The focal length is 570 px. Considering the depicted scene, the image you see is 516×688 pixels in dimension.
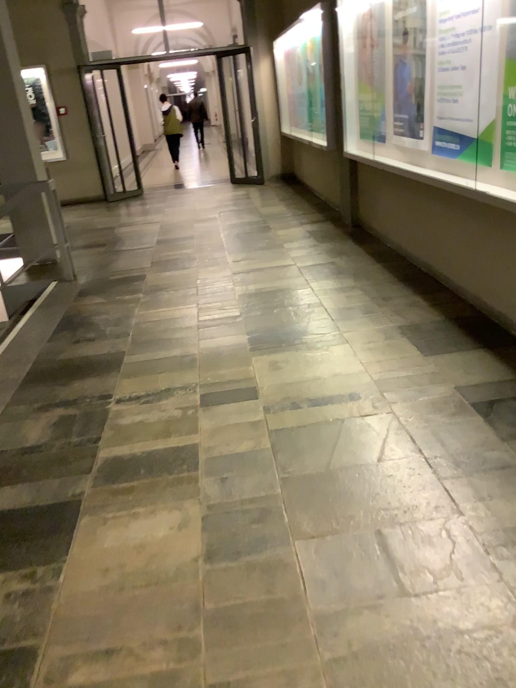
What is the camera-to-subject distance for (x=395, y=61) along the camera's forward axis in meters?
4.32

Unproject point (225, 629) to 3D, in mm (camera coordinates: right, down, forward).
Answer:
(-88, 824, 1600)

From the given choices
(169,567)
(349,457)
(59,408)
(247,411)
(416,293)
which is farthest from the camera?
(416,293)

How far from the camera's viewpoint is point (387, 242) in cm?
493

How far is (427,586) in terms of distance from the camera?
5.47ft

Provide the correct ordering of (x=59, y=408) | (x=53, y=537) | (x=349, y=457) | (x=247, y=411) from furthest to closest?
1. (x=59, y=408)
2. (x=247, y=411)
3. (x=349, y=457)
4. (x=53, y=537)

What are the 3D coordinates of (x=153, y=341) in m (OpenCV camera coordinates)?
(-0.67, 0.03, 3.65)

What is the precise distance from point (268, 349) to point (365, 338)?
1.89 feet

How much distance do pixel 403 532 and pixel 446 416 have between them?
763mm

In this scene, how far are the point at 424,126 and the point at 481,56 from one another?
93 cm

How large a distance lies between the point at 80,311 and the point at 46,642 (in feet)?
9.96

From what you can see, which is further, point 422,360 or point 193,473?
point 422,360

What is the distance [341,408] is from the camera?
265 cm

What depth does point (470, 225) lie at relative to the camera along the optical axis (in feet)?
11.5

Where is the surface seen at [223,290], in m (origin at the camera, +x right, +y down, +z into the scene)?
(-0.27, -0.36, 4.47)

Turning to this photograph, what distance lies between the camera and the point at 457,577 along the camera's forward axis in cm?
169

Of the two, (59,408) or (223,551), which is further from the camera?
(59,408)

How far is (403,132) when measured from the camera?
14.3 feet

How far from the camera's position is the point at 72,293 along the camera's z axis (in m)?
4.85

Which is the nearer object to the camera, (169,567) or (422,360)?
(169,567)

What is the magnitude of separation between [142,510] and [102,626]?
0.51 metres

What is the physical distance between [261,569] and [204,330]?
2.13 m

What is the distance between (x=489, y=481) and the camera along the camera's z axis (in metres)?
2.06
